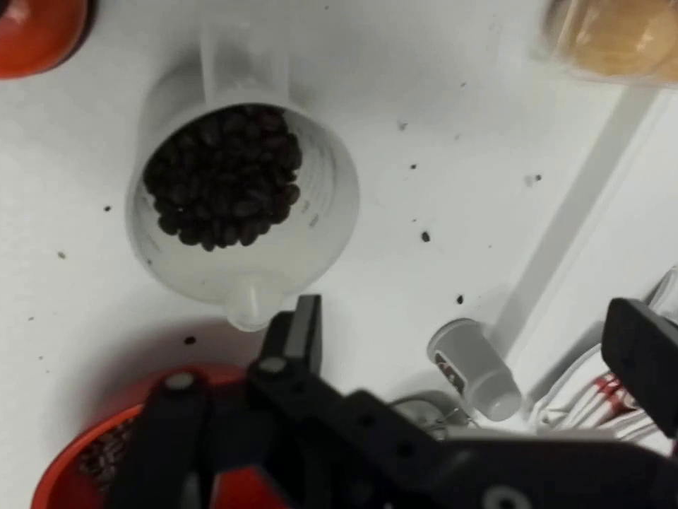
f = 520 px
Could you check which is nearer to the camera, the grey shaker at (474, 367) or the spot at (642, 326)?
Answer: The spot at (642, 326)
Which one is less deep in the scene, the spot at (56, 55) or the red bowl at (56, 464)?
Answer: The spot at (56, 55)
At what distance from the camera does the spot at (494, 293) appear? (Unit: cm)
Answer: 38.9 cm
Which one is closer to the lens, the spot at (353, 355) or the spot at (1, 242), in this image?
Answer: The spot at (1, 242)
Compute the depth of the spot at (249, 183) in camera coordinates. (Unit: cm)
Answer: 22.1 cm
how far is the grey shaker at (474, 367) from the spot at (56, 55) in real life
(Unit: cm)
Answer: 29.8 cm
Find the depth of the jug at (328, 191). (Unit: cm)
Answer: 21.3 cm
